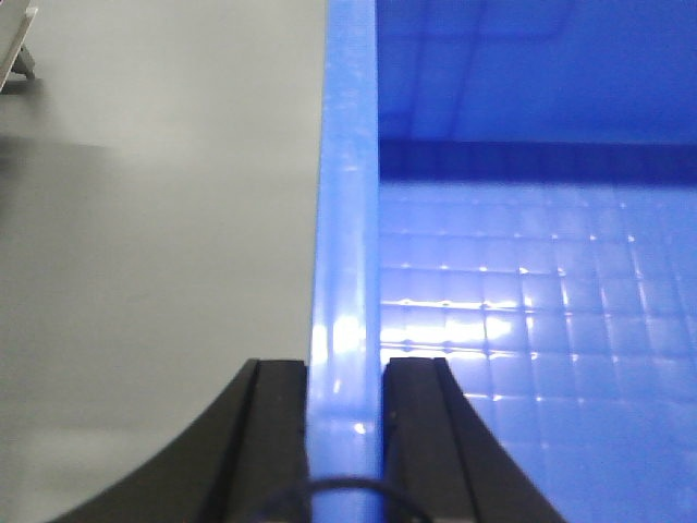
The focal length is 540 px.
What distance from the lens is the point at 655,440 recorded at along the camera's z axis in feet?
0.842

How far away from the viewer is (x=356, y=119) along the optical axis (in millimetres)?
124

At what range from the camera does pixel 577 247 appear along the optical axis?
307 mm

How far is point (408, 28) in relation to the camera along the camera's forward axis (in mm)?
299

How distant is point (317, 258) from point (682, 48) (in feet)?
0.972

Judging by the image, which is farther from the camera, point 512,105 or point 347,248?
point 512,105

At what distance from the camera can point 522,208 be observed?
315mm

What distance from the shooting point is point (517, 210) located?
315 millimetres

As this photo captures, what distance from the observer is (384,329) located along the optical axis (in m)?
0.320

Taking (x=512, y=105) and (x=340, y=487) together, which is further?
(x=512, y=105)

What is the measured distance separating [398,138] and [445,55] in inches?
2.62

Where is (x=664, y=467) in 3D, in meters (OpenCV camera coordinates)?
(0.152, 0.107, 0.250)

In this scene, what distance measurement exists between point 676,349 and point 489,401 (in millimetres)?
101

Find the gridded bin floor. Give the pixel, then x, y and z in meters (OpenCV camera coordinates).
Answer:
[533, 326], at (0.103, 0.047, 0.284)

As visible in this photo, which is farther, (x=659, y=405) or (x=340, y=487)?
(x=659, y=405)

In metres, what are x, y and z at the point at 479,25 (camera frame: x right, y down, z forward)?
(0.079, -0.117, 0.299)

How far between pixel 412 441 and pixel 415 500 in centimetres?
1.2

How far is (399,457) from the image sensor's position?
0.281ft
